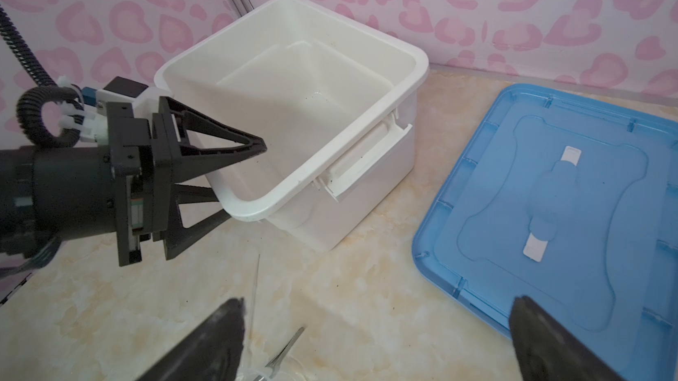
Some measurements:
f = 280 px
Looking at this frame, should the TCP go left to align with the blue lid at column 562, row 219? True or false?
False
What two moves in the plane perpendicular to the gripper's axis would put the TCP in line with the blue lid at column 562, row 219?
Go 22.4 centimetres to the right and 12.1 centimetres down.
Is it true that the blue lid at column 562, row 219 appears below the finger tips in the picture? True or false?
False.
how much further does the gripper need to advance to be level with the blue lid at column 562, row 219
19.6 centimetres ahead.
